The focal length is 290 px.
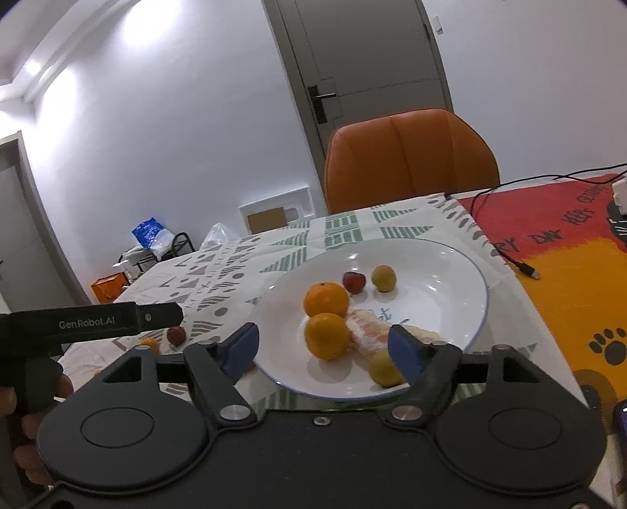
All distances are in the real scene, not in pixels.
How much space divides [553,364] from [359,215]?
422 mm

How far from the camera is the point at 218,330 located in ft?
1.076

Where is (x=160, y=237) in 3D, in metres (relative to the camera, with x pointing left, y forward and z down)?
(1.144, 1.847, -0.152)

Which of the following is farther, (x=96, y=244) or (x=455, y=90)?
(x=96, y=244)

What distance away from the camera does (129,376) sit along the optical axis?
0.233ft

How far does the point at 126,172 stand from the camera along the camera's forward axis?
5.791 ft

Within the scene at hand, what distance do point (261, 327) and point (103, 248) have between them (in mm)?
2622

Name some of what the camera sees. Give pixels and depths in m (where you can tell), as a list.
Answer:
- red fruit (354, 282): 0.302 m
- small orange fruit (151, 343)
- white plate (451, 274): 0.256 m
- yellow fruit (383, 278): 0.293 m

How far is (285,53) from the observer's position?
1394 millimetres

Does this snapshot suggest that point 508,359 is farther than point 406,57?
No

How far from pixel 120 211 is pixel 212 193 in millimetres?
887

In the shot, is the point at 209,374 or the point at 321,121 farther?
the point at 321,121

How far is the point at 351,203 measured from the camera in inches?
28.45

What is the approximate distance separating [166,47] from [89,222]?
5.315ft

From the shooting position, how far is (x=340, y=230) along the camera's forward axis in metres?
0.472

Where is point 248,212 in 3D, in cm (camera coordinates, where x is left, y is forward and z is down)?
(47.1, 182.6, -30.1)

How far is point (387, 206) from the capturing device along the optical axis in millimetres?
533

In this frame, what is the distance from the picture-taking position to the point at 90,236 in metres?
2.028
